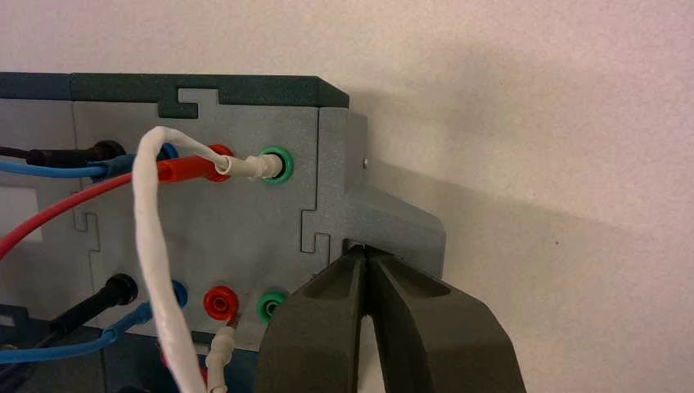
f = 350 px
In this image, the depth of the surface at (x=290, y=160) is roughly 11 centimetres.
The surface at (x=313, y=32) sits 14 centimetres from the camera.
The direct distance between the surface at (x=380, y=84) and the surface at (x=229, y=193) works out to 7 centimetres.
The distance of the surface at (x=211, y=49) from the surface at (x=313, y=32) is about 5 centimetres.
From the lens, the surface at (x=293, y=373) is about 7 centimetres away.
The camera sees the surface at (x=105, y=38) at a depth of 16 centimetres.
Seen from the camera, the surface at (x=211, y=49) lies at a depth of 15 centimetres.
